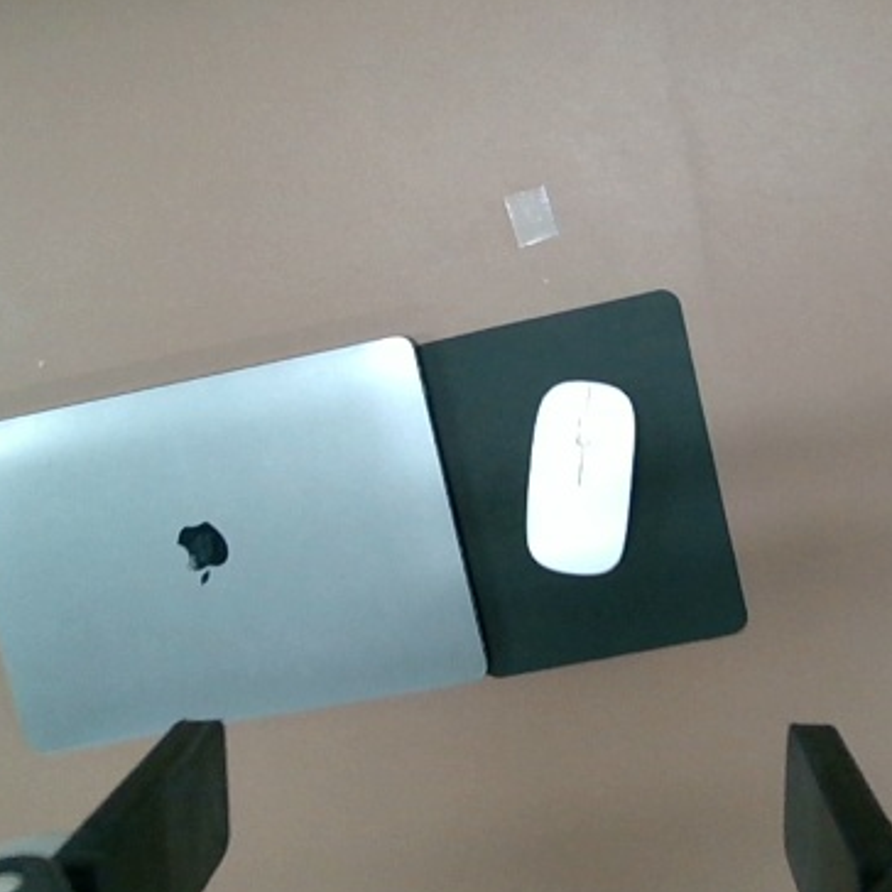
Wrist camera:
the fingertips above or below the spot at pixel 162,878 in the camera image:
above
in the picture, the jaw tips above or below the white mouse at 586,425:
below
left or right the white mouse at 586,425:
right
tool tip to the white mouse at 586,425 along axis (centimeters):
38.5
